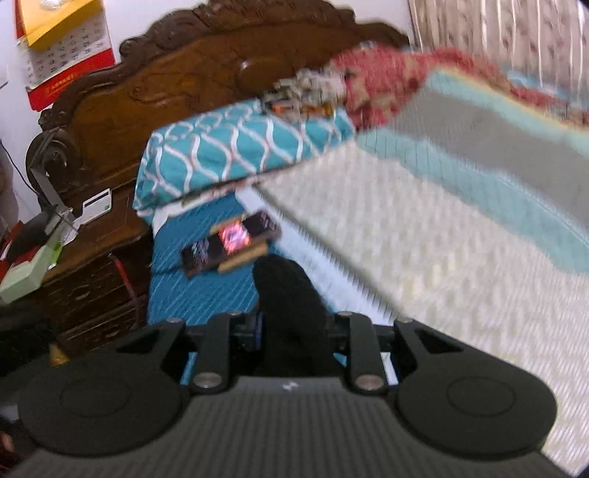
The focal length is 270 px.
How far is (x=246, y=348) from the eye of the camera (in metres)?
0.09

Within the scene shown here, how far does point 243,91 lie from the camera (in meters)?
0.85

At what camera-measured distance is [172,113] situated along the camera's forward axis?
2.689ft

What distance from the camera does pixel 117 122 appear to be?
2.490ft

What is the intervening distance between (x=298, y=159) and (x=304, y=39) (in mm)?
591

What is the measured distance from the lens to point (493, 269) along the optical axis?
0.894 ft

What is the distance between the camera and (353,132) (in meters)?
0.67

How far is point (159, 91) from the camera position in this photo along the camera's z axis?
77.2cm

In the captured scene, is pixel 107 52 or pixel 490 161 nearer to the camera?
pixel 490 161

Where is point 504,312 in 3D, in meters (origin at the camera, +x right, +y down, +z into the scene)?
(0.237, 0.082, 0.221)

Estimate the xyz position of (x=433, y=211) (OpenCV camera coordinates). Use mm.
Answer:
(236, -42, 397)

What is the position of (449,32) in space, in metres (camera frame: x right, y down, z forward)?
(0.862, -1.084, 0.952)

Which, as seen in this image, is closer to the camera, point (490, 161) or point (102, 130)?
point (490, 161)

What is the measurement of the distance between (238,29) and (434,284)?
3.257 ft

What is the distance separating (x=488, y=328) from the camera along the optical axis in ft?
0.69

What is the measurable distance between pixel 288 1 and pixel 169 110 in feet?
2.05

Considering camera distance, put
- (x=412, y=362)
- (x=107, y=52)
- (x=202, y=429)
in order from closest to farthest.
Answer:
(x=202, y=429)
(x=412, y=362)
(x=107, y=52)

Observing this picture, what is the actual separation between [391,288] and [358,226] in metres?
0.13

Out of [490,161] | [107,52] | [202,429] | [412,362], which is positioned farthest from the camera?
[107,52]

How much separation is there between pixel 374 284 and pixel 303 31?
3.206ft

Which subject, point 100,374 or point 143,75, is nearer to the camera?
point 100,374

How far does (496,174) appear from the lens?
42.6 cm

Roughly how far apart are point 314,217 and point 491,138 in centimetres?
48.9
